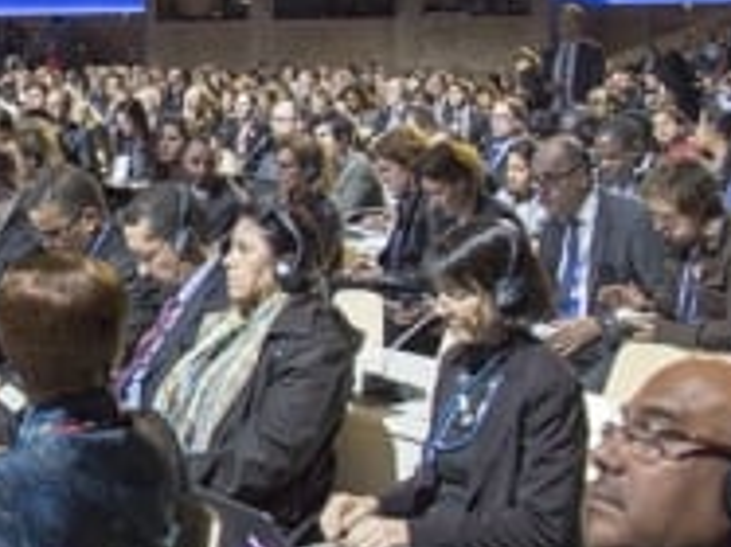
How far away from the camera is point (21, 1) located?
28345 millimetres

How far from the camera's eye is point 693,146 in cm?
1111

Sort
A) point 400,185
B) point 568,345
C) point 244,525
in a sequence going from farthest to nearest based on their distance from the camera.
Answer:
point 400,185, point 568,345, point 244,525

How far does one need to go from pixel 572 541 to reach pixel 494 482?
0.18m

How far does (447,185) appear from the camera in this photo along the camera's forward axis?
706cm

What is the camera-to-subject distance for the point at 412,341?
785 cm

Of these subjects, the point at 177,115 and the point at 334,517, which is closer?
the point at 334,517

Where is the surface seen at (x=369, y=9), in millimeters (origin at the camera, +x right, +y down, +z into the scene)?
(32, -2682, 25347)

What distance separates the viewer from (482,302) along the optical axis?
14.5 ft

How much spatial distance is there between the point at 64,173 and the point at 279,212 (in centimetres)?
197

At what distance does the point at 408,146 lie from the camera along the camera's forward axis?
359 inches

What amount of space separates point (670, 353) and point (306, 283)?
791 mm

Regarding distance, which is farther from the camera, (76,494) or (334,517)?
(334,517)

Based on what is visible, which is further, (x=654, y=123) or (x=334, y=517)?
(x=654, y=123)

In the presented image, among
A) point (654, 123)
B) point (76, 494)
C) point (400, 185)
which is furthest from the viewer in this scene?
point (654, 123)

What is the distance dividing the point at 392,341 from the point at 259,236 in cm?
255

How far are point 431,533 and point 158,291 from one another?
2737 millimetres

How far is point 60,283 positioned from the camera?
3319mm

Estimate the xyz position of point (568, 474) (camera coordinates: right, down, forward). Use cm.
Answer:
(34, 34, 427)

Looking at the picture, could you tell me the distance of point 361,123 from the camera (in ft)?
49.5

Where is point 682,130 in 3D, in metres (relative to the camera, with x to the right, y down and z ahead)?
(1.55, -0.70, 12.53)

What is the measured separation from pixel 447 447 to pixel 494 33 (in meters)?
20.1

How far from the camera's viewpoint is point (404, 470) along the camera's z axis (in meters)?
5.15
